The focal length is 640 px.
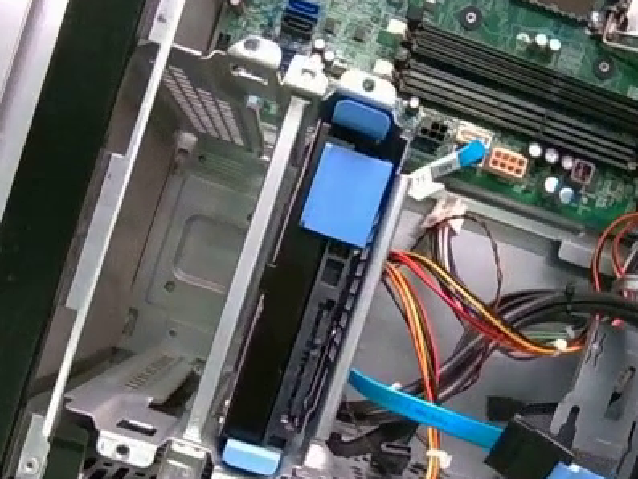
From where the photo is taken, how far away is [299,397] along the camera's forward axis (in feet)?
0.63

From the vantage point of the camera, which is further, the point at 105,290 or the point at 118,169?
the point at 105,290

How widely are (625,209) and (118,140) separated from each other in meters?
0.27

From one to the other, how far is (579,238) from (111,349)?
9.93 inches

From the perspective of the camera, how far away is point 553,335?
32.1 cm

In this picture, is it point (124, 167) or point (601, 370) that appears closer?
point (124, 167)

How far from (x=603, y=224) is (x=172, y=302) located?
0.23m

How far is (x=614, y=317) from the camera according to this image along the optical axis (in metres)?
0.28

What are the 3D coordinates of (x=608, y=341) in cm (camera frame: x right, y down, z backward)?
(13.5, 4.8, -29.0)

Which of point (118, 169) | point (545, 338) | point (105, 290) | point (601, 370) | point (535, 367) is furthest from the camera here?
point (535, 367)

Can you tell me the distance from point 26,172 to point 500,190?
0.784 ft

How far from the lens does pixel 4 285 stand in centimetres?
16.8

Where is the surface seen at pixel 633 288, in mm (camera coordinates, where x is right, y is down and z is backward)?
(152, 24, -302)

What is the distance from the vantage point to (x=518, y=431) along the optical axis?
14.4 centimetres

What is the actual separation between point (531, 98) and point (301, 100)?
0.606 ft

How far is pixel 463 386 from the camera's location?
287 mm

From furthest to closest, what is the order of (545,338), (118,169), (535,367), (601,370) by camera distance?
(535,367)
(545,338)
(601,370)
(118,169)

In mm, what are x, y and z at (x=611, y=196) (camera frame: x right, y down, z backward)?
(155, -22, -336)

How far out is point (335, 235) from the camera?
188mm

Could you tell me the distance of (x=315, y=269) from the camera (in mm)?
192

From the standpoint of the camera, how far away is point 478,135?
0.33 metres

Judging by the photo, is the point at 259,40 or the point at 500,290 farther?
the point at 500,290

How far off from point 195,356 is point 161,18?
19.8cm
